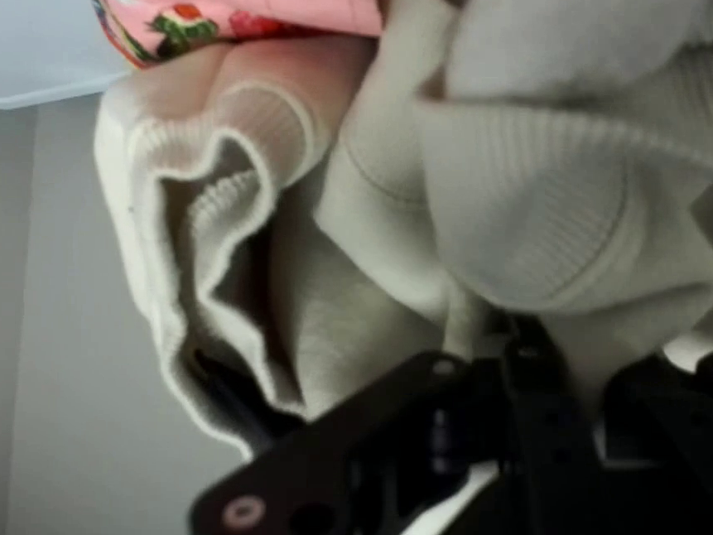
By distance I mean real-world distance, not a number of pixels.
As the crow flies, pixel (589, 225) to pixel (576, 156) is 14 mm.
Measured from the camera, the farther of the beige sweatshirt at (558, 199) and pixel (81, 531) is pixel (81, 531).
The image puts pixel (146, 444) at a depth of 925 mm.
